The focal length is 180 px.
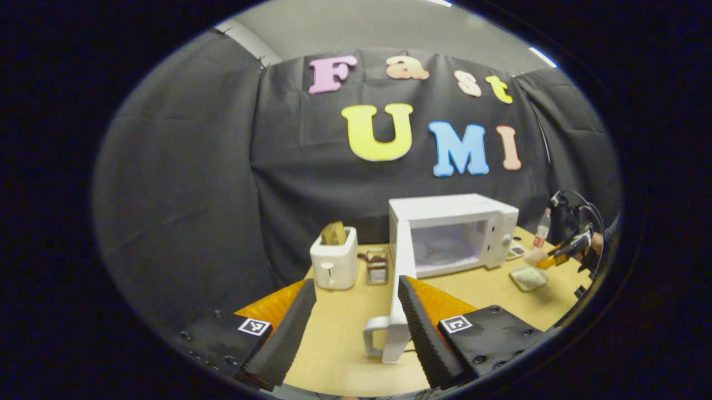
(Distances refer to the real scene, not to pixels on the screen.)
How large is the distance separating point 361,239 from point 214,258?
69.8cm

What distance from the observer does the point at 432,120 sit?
776 mm

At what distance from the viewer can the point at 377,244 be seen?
0.886 m

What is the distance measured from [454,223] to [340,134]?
65.2 cm

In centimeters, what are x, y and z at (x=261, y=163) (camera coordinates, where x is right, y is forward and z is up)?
(-48.5, 80.0, 23.1)

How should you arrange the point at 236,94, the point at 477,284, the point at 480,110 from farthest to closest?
the point at 480,110, the point at 236,94, the point at 477,284

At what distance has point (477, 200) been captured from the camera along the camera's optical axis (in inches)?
24.47

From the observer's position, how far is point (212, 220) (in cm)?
51.9

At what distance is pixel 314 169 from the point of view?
0.807m

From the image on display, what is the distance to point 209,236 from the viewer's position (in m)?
0.493

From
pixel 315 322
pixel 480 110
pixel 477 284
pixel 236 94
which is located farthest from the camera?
pixel 480 110

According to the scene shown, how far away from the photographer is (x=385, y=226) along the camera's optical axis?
0.863 meters

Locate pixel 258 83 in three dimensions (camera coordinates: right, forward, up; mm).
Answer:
(-569, 691, 802)

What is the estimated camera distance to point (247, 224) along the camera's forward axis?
2.381ft

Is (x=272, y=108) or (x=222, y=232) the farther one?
(x=272, y=108)

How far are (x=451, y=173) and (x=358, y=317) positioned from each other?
0.844m

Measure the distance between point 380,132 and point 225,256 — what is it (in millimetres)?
948

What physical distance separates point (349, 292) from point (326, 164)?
2.043 feet

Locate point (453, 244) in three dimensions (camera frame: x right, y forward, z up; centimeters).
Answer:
(43.2, 68.7, -20.7)

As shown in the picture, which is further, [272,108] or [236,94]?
[272,108]

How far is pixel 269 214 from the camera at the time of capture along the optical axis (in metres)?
0.871

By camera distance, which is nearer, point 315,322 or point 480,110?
point 315,322

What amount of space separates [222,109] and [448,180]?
1.165 meters
